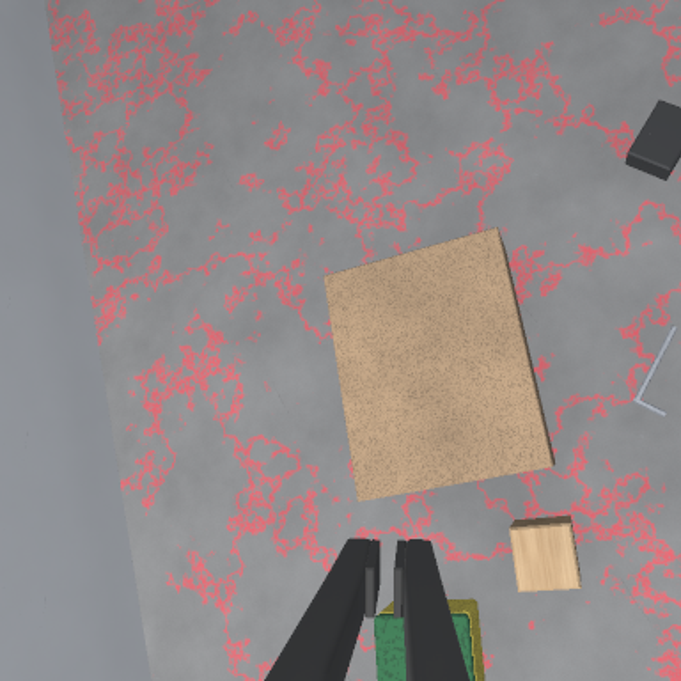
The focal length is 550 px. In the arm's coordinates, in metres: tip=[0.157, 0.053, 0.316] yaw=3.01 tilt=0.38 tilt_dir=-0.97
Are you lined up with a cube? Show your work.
Cube: pixel (545, 554)
Spot straight below the gripper: (497, 489)
Offset right in the picture ≈ 0.034 m
Offset up in the picture ≈ -0.033 m
Picture right, in the arm's axes = (cos(yaw), sin(yaw)) = (cos(3.01), sin(3.01)) = (-0.991, 0.131)
Picture up, in the arm's axes = (-sin(yaw), cos(yaw)) = (-0.131, -0.991)
Move = offset right × picture right + offset up × picture up = 0.034 × (-0.991, 0.131) + (-0.033) × (-0.131, -0.991) = (-0.029, 0.037) m
Goal = tip + move = (0.157, 0.053) + (-0.029, 0.037) = (0.128, 0.090) m
Length of the move = √((-0.029)² + 0.037²) = 0.047 m
Lined up (within 0.02 m)? 0.047 ≥ 0.02, so no
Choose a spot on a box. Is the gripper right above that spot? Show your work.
Box: pixel (435, 369)
Spot straight below the gripper: (497, 489)
Offset right in the picture ≈ -0.034 m
Offset up in the picture ≈ 0.078 m
Picture right, in the arm's axes = (cos(yaw), sin(yaw)) = (cos(3.01), sin(3.01)) = (-0.991, 0.131)
Picture up, in the arm's axes = (-sin(yaw), cos(yaw)) = (-0.131, -0.991)
Move = offset right × picture right + offset up × picture up = -0.034 × (-0.991, 0.131) + 0.078 × (-0.131, -0.991) = (0.023, -0.082) m
Goal = tip + move = (0.157, 0.053) + (0.023, -0.082) = (0.180, -0.029) m
Length of the move = √(0.023² + (-0.082)²) = 0.085 m
Lined up (within 0.02 m)? 0.085 ≥ 0.02, so no
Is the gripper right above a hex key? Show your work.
Hex key: pixel (651, 373)
Spot straight below the gripper: (497, 489)
Offset right in the picture ≈ 0.103 m
Offset up in the picture ≈ 0.079 m
Picture right, in the arm's axes = (cos(yaw), sin(yaw)) = (cos(3.01), sin(3.01)) = (-0.991, 0.131)
Picture up, in the arm's axes = (-sin(yaw), cos(yaw)) = (-0.131, -0.991)
Move = offset right × picture right + offset up × picture up = 0.103 × (-0.991, 0.131) + 0.079 × (-0.131, -0.991) = (-0.112, -0.065) m
Goal = tip + move = (0.157, 0.053) + (-0.112, -0.065) = (0.045, -0.012) m
Length of the move = √((-0.112)² + (-0.065)²) = 0.129 m
Lined up (within 0.02 m)? 0.129 ≥ 0.02, so no
